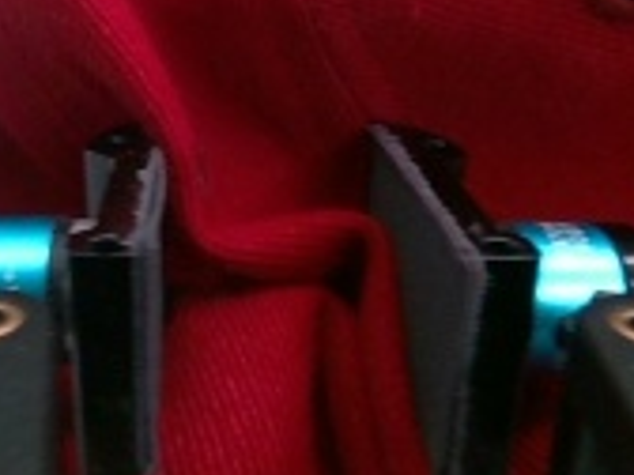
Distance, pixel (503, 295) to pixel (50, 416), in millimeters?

It comes to 41 mm.

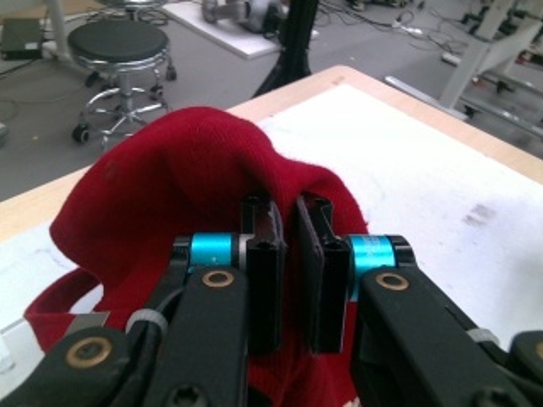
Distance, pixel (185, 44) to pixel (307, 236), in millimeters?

It comes to 2358 mm.

